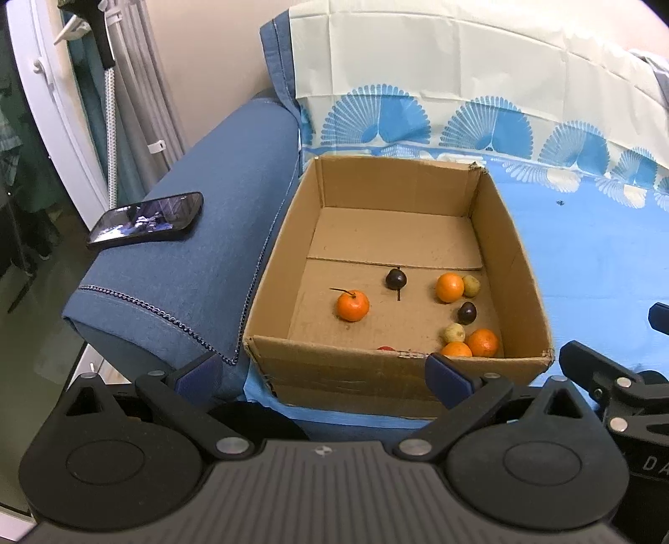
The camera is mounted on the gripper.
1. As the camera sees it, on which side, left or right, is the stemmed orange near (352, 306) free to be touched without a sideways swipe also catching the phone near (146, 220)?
right
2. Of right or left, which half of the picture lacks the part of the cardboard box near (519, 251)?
left
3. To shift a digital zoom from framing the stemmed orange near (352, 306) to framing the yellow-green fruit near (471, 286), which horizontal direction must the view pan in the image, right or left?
right
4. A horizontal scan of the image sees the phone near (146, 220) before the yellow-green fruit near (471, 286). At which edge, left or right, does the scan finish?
right
